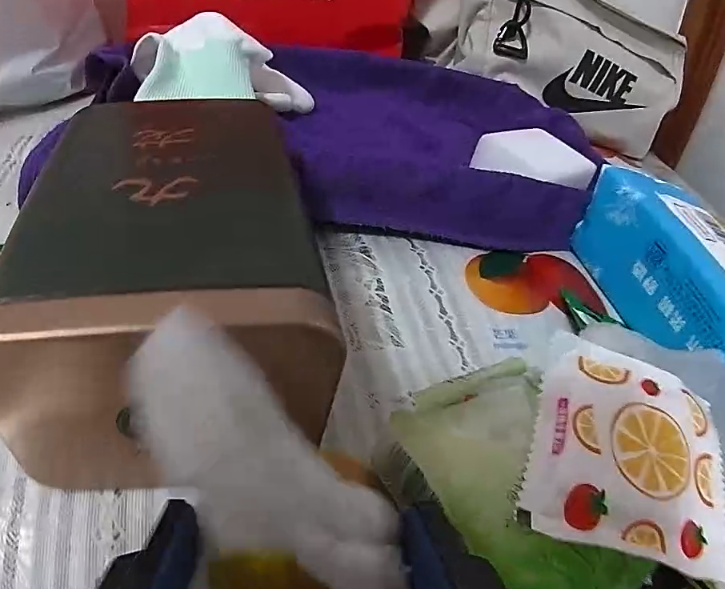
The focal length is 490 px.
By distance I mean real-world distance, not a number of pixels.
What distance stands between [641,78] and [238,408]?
54.5 centimetres

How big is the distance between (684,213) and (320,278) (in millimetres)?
213

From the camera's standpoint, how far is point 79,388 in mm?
85

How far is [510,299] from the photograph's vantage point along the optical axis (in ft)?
0.71

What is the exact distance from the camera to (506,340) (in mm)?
196

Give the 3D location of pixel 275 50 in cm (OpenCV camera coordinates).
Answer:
(-6.0, -19.2, 34.5)

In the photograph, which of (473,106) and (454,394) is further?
(473,106)

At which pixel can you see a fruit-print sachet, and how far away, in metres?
(622, 456), 0.106 metres

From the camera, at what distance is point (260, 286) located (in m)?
0.09

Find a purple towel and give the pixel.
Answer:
(406, 152)

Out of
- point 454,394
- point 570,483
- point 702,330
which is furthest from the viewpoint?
point 702,330

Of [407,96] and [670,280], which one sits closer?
[670,280]

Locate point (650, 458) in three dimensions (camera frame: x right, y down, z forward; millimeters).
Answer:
(75, 37, 105)

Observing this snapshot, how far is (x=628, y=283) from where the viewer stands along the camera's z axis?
0.736 ft

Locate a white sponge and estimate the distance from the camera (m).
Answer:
(530, 156), 0.262 m

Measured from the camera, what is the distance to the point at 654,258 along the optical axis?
0.21 m

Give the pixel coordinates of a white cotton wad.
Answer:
[262,464]

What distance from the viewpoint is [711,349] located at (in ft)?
0.57

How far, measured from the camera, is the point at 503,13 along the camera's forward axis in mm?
391

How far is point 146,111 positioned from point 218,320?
10.5cm

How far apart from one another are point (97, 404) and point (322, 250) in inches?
5.24

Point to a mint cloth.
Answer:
[206, 60]
